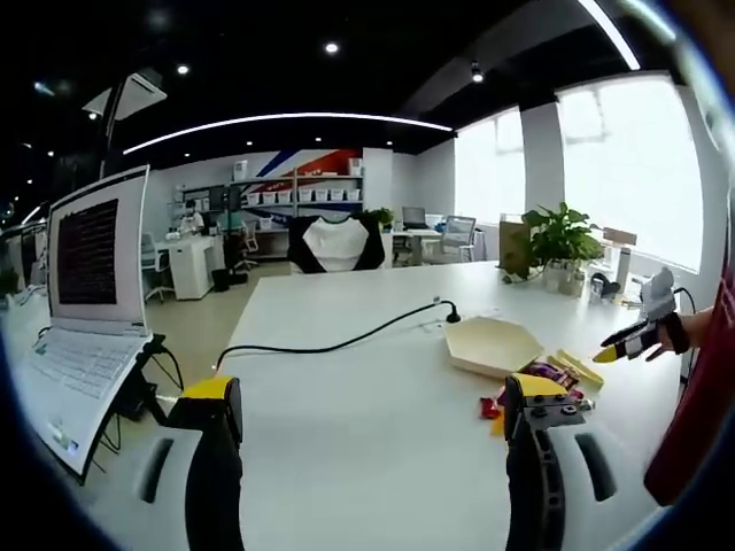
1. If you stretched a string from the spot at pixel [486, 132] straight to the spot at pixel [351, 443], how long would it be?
406 centimetres
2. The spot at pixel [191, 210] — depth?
327 centimetres
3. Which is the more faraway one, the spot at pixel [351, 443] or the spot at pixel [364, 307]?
The spot at pixel [364, 307]
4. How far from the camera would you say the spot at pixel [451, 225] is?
288 centimetres
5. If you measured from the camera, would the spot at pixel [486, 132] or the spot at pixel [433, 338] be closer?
The spot at pixel [433, 338]
